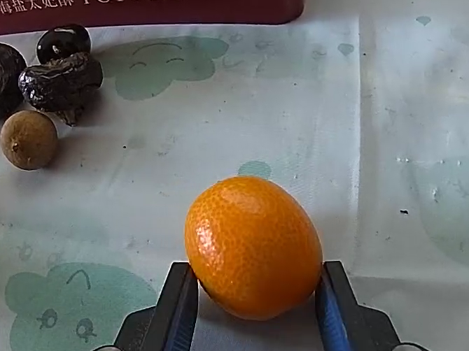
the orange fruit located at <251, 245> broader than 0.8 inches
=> Yes
